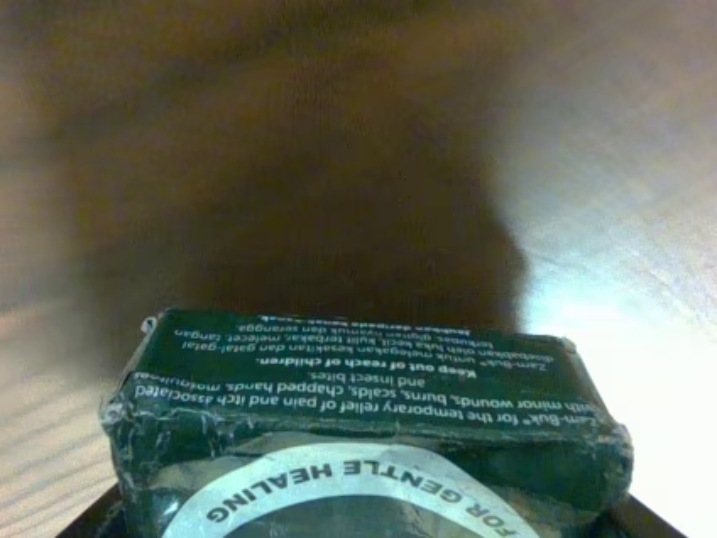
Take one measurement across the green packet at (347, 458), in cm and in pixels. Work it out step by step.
Real span ≈ 6.2 cm
Edges: (114, 458), (631, 458)
Apparent span = 631 - 114 = 517 px
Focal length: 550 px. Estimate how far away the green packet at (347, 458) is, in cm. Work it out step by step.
Depth = focal length · real span / apparent span = 550 · 6.2 / 517 = 6.6 cm
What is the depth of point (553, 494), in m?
0.066
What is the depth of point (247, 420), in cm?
6.2
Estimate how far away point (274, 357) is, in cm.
7.1
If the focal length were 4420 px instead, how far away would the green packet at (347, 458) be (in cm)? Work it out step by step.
Depth = focal length · real span / apparent span = 4420 · 6.2 / 517 = 53.0 cm
